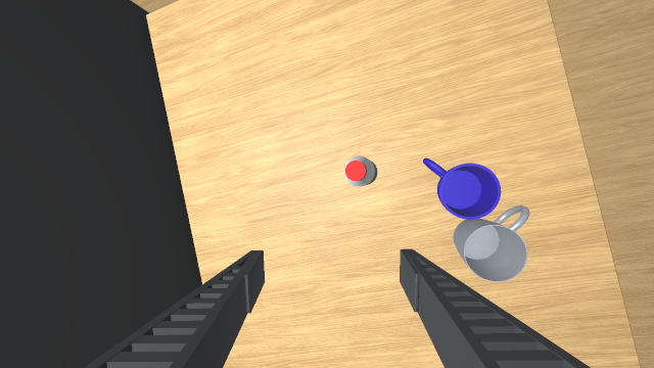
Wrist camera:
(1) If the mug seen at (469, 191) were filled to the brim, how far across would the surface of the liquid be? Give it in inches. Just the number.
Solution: 3.0
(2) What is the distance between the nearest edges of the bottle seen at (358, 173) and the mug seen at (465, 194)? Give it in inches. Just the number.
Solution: 3.1
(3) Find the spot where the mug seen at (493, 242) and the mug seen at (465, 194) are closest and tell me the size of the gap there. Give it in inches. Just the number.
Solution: 0.2
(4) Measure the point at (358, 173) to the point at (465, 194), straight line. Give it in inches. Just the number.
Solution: 8.4
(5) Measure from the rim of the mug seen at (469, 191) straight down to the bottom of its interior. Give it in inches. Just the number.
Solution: 2.5
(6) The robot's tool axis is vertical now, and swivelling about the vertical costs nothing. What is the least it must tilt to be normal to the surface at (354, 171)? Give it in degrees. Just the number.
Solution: 0
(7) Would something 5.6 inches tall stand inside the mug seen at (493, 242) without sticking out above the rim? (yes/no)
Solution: no
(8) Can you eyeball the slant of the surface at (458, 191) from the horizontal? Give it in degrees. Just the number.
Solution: 0
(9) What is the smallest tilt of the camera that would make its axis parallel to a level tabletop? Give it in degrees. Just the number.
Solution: 76
